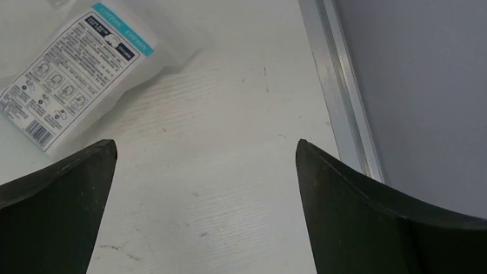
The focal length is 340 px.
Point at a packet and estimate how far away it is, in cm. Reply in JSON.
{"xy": [117, 38], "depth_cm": 27.5}
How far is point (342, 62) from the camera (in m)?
0.36
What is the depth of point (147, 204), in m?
0.31
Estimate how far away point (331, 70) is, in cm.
35.0
